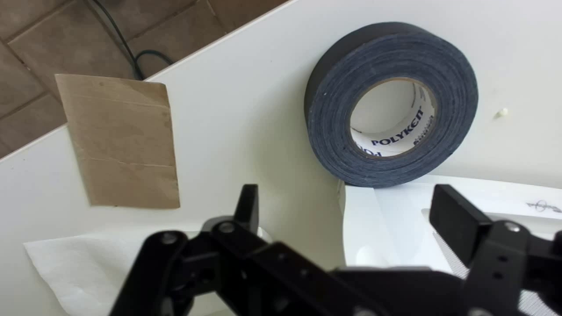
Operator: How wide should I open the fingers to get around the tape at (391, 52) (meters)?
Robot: It measures about 0.156 m.
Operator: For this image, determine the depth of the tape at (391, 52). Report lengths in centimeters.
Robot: Estimated at 26.0 cm.
